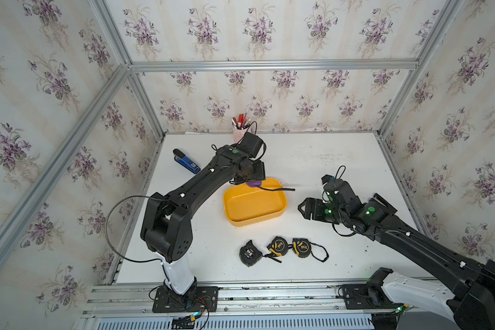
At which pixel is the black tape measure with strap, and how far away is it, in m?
(249, 255), 0.800 m
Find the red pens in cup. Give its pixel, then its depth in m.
(241, 123), 1.140 m
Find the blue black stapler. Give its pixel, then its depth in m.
(180, 157), 1.068 m
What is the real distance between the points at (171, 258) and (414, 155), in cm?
105.5
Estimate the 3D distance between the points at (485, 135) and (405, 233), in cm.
48.8
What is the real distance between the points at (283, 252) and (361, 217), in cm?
36.1
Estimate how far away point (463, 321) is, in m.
0.43
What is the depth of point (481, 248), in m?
0.73
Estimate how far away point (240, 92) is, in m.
1.09
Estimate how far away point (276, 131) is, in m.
1.26
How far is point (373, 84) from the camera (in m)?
1.07
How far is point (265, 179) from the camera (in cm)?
80.1
